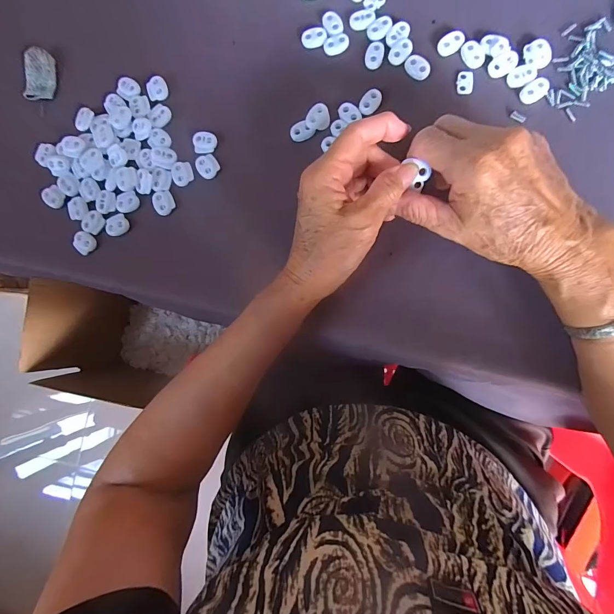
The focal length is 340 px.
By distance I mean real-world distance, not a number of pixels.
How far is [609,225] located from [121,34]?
450 millimetres

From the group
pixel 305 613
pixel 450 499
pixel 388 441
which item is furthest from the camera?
pixel 388 441

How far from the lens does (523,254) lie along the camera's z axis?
0.220 meters

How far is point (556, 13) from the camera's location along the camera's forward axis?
0.923 feet

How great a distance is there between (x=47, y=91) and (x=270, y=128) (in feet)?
0.754

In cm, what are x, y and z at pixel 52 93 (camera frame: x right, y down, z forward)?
(-25.4, -21.3, 33.6)

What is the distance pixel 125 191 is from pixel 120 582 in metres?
0.298

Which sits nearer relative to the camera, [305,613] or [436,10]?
[305,613]

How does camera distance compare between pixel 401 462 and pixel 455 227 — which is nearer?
pixel 455 227

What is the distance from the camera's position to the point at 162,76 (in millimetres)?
319

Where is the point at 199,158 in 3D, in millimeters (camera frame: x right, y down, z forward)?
(-99, -137, 310)

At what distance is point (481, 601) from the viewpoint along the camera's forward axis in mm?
189

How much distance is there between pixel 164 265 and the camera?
0.320 meters

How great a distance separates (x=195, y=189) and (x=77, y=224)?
0.392 feet

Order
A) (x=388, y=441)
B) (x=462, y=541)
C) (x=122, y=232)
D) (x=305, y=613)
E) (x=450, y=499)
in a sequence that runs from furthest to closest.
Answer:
(x=122, y=232) > (x=388, y=441) > (x=450, y=499) > (x=462, y=541) > (x=305, y=613)

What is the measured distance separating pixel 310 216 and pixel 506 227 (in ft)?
0.415

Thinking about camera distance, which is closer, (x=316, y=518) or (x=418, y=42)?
(x=316, y=518)

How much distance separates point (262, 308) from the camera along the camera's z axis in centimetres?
25.1

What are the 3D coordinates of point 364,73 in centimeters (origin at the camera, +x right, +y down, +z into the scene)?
(5.0, -20.6, 29.6)

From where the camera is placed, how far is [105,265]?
0.328m

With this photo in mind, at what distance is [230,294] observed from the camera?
1.096 feet

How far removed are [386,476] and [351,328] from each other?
12.4cm

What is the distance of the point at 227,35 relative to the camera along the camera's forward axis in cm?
31.2
